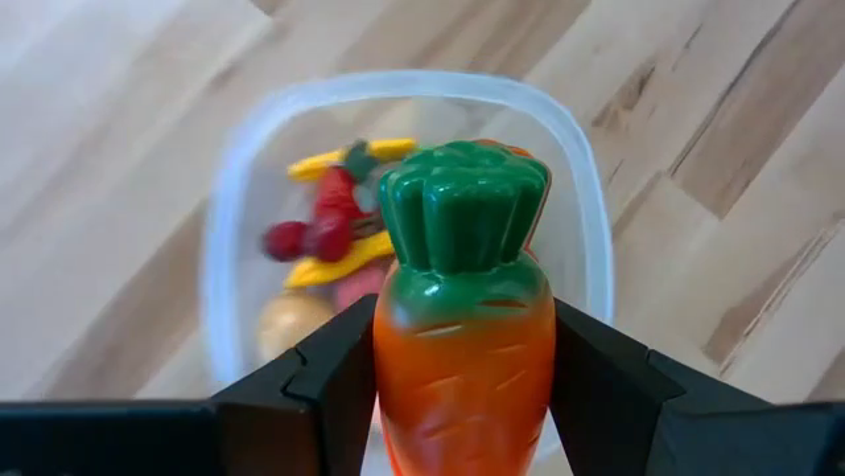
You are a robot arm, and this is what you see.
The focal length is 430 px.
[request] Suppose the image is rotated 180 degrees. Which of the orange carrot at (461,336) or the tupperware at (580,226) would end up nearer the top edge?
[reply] the orange carrot
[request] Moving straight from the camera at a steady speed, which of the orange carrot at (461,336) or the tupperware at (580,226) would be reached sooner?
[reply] the orange carrot
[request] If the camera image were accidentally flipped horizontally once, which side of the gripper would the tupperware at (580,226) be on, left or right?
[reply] left
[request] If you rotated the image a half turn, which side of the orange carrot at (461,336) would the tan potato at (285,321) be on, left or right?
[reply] right
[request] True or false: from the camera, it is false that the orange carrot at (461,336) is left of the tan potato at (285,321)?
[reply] true
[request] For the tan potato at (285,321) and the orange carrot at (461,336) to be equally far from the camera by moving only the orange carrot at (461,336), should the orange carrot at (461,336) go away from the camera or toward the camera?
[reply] away from the camera
